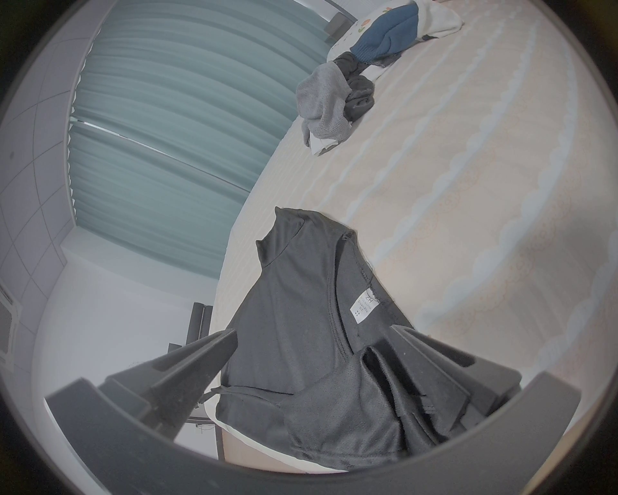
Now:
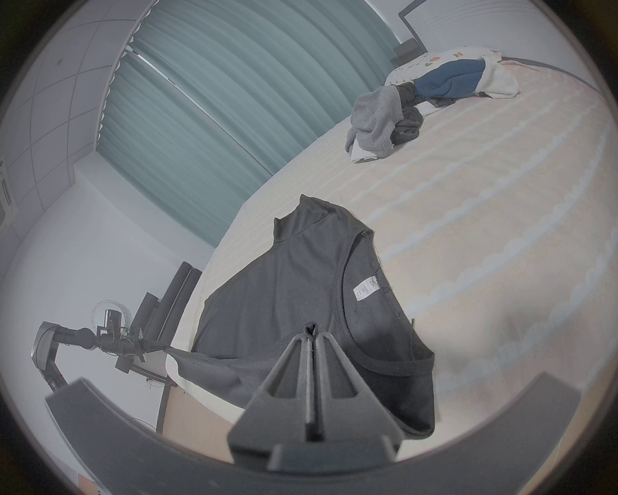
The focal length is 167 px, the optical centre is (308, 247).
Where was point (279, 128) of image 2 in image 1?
[240, 145]
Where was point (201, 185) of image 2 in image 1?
[186, 224]
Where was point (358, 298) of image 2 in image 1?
[358, 319]
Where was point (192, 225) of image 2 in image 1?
[191, 265]
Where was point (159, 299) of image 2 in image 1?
[183, 345]
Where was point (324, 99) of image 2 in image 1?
[273, 101]
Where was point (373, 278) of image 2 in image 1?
[368, 292]
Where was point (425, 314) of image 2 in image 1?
[441, 327]
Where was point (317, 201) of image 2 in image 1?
[290, 211]
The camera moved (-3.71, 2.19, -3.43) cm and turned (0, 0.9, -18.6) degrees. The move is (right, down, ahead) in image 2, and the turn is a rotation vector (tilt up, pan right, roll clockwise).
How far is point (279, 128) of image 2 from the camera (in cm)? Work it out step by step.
In image 1: (240, 145)
Lens distortion: too large to triangulate
Estimated depth ≈ 129.1 cm
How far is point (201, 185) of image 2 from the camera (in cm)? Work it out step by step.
In image 1: (186, 224)
Lens distortion: too large to triangulate
Estimated depth ≈ 172.0 cm
